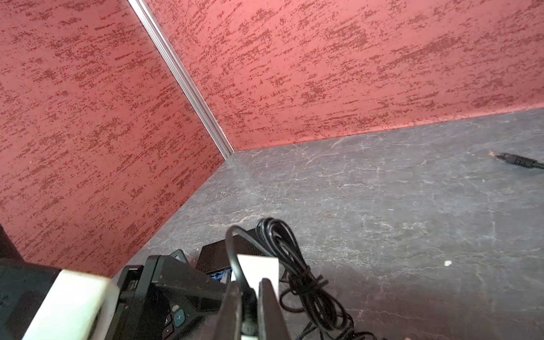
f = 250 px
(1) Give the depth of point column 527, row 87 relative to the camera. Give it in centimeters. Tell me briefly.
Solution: About 41.7 cm from the camera.
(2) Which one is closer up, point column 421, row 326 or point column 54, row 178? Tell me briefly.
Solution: Point column 421, row 326 is nearer the lens.
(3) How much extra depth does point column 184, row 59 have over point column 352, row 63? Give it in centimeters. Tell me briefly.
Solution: I'd say 25.6 cm.
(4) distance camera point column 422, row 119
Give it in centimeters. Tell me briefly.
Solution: About 52.5 cm from the camera.
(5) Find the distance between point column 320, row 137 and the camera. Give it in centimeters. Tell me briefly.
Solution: Roughly 69.0 cm.
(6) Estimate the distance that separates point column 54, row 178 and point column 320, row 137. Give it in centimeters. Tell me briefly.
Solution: About 69.8 cm.
